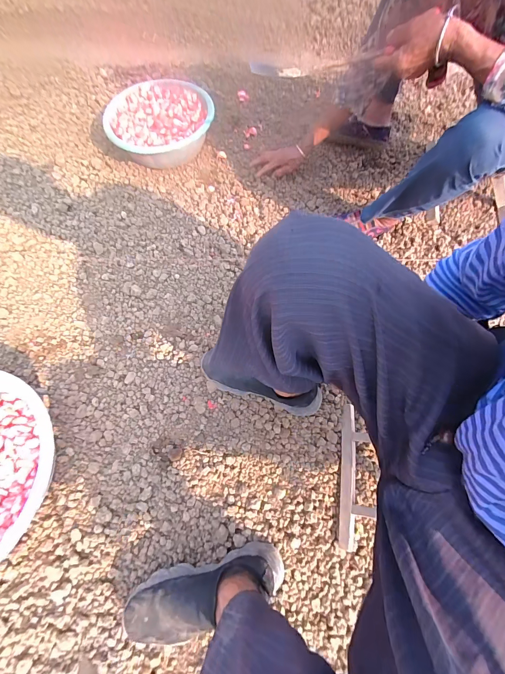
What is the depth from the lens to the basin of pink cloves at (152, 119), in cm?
92.5
